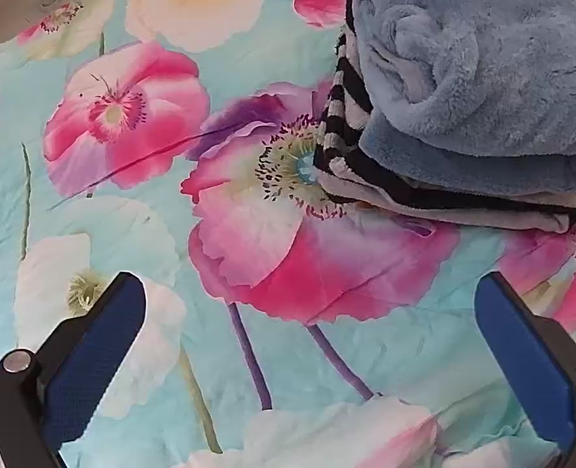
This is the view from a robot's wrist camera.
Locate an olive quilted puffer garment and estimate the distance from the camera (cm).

Olive quilted puffer garment not found.

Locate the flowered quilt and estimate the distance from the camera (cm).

(x=130, y=155), 36.5 centimeters

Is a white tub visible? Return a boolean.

False

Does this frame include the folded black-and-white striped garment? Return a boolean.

True

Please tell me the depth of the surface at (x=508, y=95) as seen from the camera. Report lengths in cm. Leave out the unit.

16.3

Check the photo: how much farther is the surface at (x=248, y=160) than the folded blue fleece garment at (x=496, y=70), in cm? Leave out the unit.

18.9

